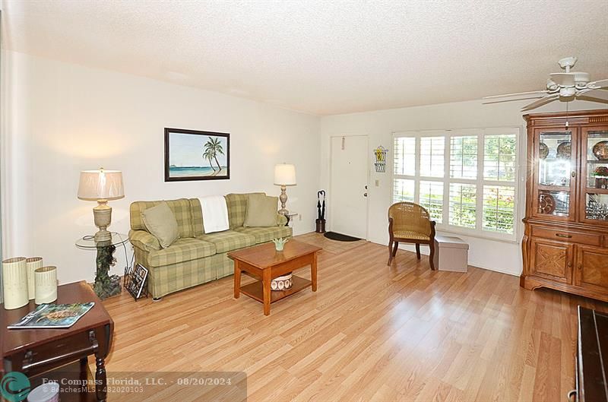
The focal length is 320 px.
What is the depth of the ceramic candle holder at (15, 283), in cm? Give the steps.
Edges: (13, 257), (16, 308)
Real span ~ 28.6 cm
Apparent span = sqrt((16 - 13)**2 + (308 - 257)**2) = 51 px
Depth = focal length * real span / apparent span = 320 * 28.6 / 51 = 179.5 cm
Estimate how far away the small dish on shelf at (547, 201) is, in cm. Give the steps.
Edges: (546, 192), (546, 214)
Real span ~ 26.6 cm
Apparent span = 214 - 192 = 22 px
Depth = focal length * real span / apparent span = 320 * 26.6 / 22 = 386.9 cm
